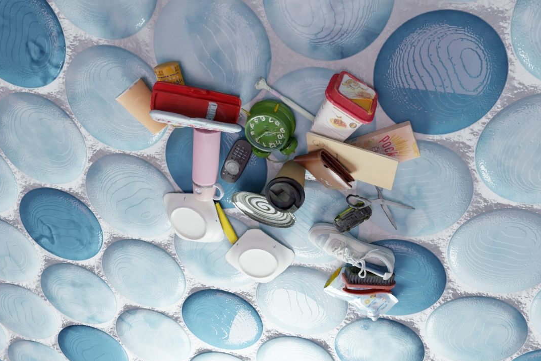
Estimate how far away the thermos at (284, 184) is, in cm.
109.7
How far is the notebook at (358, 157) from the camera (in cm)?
104.8
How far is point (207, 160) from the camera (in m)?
1.119
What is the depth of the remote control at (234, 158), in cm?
116.0
